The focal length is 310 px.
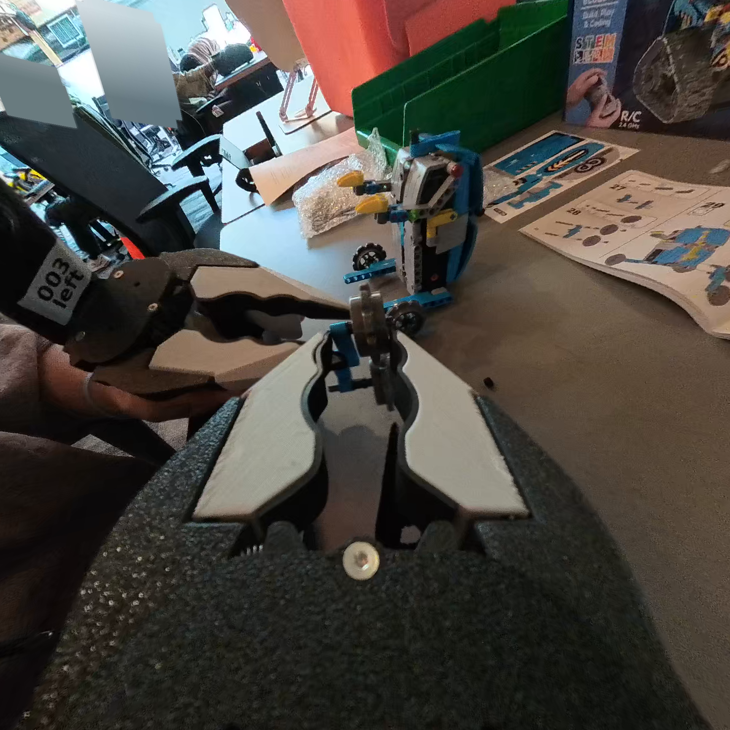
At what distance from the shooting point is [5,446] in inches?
9.40

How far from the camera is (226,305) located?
0.18 m

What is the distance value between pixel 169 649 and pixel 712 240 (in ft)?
1.18

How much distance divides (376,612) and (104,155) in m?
1.57

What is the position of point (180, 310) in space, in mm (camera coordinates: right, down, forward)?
(-112, -33, 186)

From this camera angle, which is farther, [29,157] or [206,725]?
[29,157]

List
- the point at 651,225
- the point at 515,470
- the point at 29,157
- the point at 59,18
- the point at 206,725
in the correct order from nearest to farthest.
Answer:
the point at 206,725 → the point at 515,470 → the point at 651,225 → the point at 29,157 → the point at 59,18

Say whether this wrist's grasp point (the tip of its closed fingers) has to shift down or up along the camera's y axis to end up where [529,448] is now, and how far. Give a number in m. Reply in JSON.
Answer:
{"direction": "down", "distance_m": 0.036}

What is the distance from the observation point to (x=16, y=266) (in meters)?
0.14

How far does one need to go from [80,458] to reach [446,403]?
35.0 cm

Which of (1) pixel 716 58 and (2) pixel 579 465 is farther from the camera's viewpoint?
(1) pixel 716 58

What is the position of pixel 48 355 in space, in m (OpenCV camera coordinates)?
(-0.298, -0.009, 0.288)

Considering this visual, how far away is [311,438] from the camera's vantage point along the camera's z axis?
0.08 metres

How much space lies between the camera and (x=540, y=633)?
0.143ft

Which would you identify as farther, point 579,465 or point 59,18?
point 59,18

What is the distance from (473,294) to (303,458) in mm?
266

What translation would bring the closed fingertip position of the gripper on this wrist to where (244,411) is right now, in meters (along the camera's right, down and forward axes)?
(-0.034, 0.029, -0.065)

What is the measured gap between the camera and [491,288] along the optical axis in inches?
11.47

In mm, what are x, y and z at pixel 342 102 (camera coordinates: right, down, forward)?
(-54, -627, 732)

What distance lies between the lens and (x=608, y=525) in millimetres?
164

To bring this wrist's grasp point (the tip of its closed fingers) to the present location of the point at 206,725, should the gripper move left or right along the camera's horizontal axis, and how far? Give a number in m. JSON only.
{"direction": "left", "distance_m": 0.018}

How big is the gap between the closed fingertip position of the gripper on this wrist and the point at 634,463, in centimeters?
17.3

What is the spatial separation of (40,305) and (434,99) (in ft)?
1.46

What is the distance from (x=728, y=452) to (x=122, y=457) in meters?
0.47

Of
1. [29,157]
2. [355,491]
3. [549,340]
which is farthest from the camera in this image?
[29,157]

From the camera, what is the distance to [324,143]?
662 millimetres

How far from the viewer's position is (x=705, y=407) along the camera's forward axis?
0.18m
